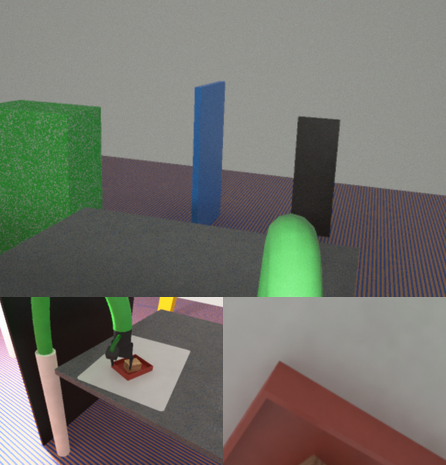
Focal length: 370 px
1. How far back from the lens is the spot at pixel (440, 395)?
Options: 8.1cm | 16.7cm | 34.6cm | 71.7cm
16.7cm
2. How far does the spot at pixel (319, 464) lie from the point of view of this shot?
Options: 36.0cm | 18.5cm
18.5cm
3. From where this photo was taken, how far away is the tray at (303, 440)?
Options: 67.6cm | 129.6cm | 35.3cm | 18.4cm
18.4cm
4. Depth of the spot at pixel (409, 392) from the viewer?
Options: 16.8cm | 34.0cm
16.8cm
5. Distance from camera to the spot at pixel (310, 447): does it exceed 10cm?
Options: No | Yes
Yes
